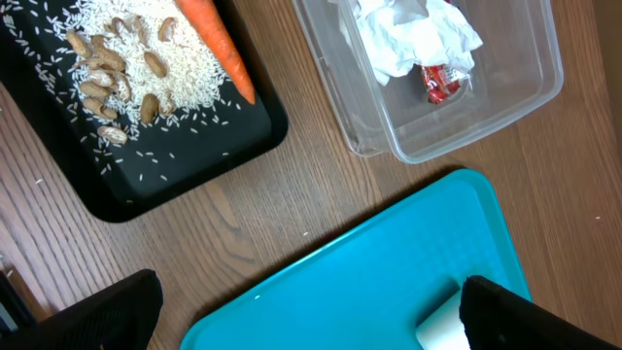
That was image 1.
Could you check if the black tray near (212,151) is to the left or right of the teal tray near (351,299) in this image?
Left

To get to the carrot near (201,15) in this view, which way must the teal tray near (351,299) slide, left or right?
Left

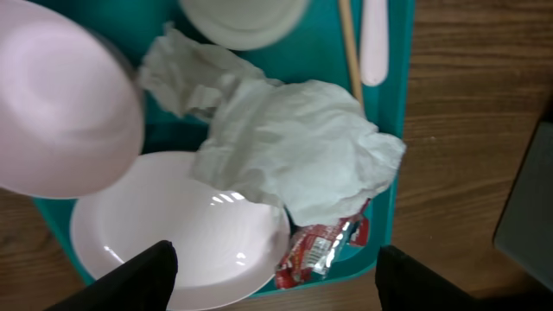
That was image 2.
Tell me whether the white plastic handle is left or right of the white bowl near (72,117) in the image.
Right

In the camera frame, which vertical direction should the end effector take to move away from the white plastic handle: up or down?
Down

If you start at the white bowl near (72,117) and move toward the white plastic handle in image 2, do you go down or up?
Up

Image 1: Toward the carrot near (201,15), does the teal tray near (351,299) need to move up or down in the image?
Up

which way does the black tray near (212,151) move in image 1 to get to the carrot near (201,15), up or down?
Up

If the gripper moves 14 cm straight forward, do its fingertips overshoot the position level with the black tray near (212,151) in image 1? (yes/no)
No

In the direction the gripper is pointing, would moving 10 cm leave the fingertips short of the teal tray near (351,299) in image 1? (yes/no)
Yes

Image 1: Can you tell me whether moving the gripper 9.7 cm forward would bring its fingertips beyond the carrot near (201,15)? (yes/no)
No

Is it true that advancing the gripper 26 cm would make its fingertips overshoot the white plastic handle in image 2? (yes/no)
Yes

